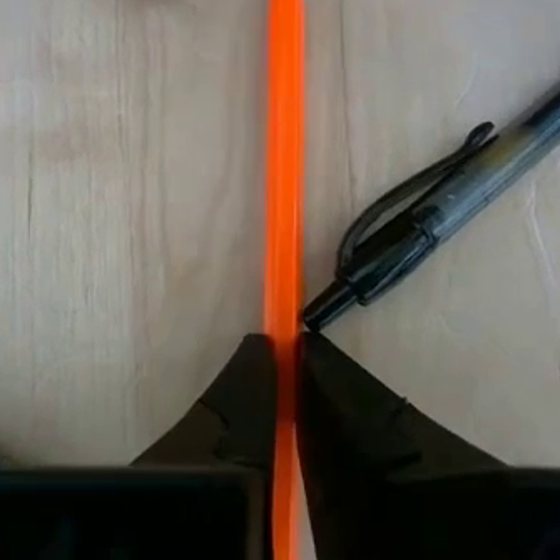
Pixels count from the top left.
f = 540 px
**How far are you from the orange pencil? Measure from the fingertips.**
Estimated at 45 millimeters.

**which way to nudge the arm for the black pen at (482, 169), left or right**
Pretty sure it's right.

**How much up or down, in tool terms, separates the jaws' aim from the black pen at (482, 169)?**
A correction of 40 millimeters up.

